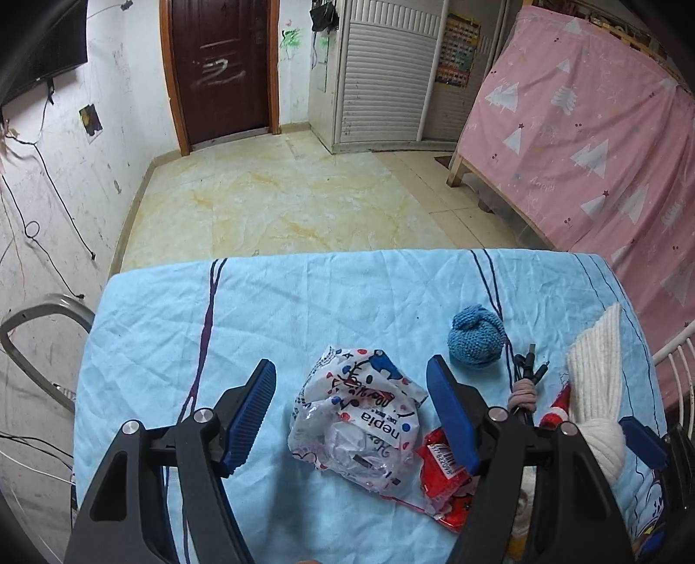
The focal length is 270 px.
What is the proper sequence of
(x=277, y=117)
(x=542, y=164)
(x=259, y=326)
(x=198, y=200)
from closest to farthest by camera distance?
(x=259, y=326) < (x=542, y=164) < (x=198, y=200) < (x=277, y=117)

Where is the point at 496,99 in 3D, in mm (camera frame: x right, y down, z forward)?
(841, -1125, 1043)

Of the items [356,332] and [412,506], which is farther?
[356,332]

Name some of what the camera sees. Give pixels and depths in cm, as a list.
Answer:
- blue knitted ball (475, 341): 13.6 cm
- crumpled white printed wrapper (360, 421): 10.7 cm
- blue cloth (303, 303): 16.6 cm
- red snack packet (442, 473): 8.9 cm

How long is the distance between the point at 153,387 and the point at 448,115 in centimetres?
249.8

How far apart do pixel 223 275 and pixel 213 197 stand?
5.111 feet

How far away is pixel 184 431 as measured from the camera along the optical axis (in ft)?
0.20

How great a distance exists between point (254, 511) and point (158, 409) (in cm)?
7.8

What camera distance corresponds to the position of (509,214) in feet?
4.44

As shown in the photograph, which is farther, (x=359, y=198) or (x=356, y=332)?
(x=359, y=198)

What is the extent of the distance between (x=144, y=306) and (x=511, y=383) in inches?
10.16

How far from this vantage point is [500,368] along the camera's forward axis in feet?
0.50

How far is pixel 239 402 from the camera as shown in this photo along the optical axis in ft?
0.26

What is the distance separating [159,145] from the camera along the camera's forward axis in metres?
1.56

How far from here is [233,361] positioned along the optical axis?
140mm

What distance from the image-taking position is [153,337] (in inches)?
5.47

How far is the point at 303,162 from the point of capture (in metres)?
1.68

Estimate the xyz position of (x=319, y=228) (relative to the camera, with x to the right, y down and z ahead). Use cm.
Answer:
(-14.7, -33.2, 129.9)
